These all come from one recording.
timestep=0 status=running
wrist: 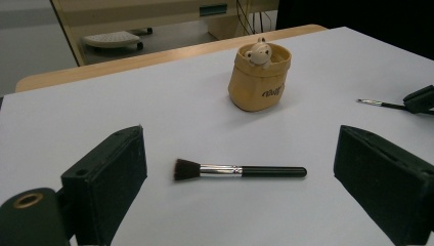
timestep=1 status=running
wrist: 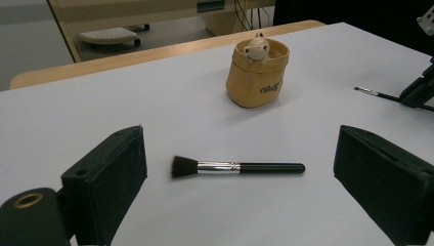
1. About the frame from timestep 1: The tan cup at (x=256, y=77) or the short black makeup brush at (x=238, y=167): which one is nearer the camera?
The short black makeup brush
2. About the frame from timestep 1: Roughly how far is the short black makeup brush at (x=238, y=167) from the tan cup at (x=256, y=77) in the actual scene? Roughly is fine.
Approximately 125 millimetres
